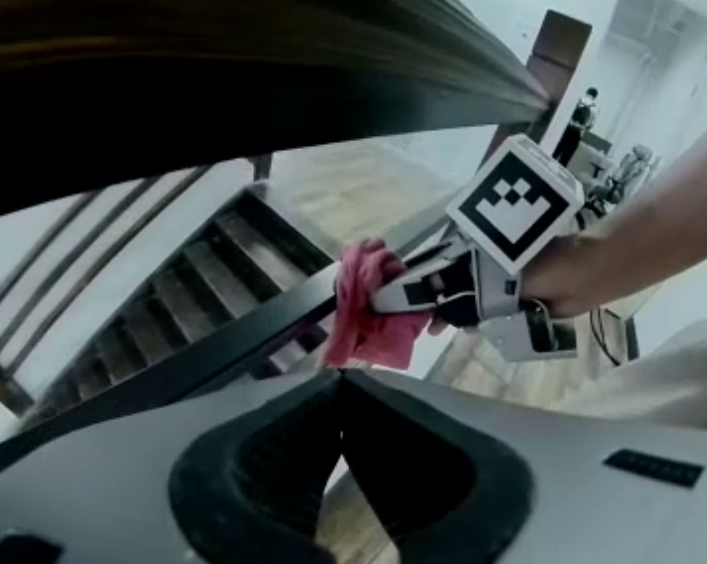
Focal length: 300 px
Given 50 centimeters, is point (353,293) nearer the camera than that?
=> yep
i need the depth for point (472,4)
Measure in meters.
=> 2.032 meters from the camera.
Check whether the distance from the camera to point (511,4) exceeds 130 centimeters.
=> yep
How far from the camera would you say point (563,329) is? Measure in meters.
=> Looks like 0.222 meters.
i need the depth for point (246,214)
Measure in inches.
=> Depth: 75.3 inches.
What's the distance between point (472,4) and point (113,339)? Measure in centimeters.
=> Roughly 415.3 centimeters in a straight line.
